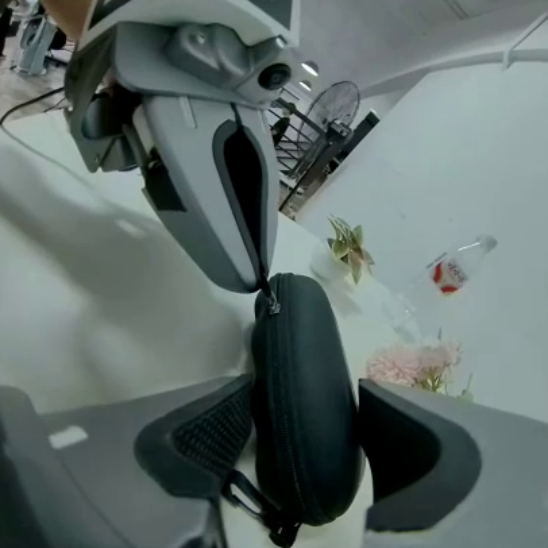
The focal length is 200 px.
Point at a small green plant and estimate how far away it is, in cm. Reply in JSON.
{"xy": [348, 250], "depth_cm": 24.5}
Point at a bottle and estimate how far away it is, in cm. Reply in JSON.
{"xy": [447, 274], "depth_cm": 27.9}
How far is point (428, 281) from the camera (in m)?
0.301
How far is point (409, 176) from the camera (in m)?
0.866
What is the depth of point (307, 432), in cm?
8.3
